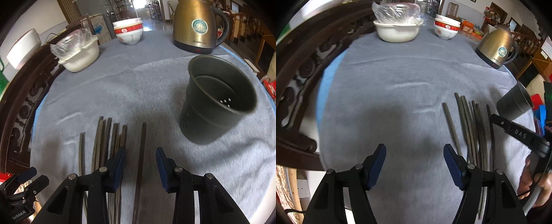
The holder cup at (217,101) lies at roughly 6 cm from the camera.
Measured from the camera, pixel (78,102) is 24 cm away.
The direct distance between pixel (139,149) and the holder cup at (217,101) works out to 12 cm.
